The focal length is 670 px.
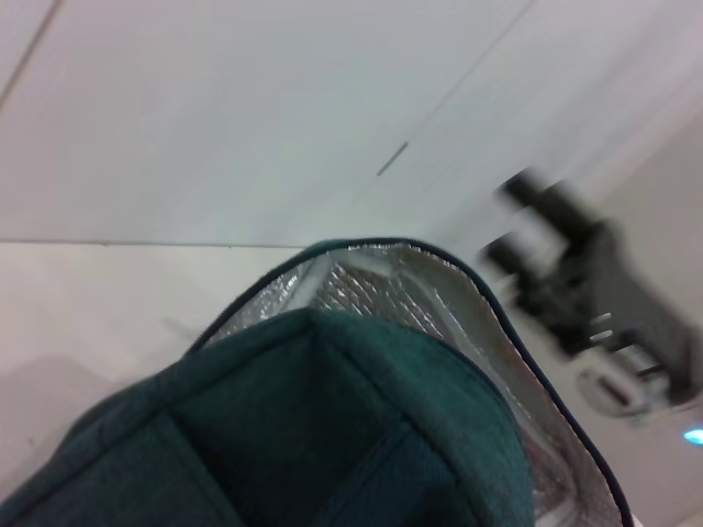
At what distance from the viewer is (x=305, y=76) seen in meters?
0.442

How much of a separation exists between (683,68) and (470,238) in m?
0.397

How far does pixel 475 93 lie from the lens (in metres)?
0.627

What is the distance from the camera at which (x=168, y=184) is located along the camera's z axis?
444mm

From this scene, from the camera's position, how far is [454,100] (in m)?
0.611

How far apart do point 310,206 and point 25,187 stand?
27.5cm

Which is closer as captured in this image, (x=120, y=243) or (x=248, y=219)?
(x=120, y=243)

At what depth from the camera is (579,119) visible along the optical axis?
889 mm

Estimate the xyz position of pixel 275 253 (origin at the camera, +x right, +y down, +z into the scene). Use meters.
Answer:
(-0.064, -0.012, 0.622)

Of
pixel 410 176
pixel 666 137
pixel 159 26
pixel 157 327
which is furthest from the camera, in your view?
pixel 666 137

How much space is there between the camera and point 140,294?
447 mm

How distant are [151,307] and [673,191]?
1313 mm

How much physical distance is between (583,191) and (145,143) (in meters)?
1.050

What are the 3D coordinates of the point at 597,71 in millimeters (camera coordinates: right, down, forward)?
(292, -226, 782)

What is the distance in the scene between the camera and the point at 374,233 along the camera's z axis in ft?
2.478

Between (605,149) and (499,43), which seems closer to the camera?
(499,43)

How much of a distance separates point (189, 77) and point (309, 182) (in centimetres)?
19.8

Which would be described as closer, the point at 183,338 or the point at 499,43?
the point at 183,338

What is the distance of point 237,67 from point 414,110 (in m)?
0.220

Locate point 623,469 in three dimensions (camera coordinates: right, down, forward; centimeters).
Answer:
(63.6, 46.4, 154.2)

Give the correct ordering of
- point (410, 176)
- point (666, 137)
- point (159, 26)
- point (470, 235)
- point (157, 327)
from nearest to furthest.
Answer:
point (159, 26) → point (157, 327) → point (410, 176) → point (470, 235) → point (666, 137)

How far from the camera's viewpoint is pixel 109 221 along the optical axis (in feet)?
1.433

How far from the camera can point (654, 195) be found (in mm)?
1463
